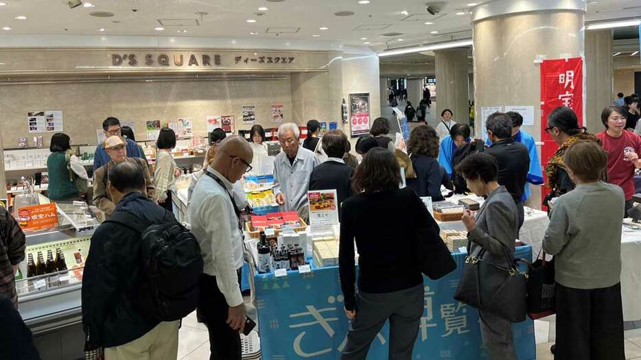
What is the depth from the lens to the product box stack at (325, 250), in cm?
337.9
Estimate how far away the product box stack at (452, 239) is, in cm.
353.5
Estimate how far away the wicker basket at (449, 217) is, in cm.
389.1
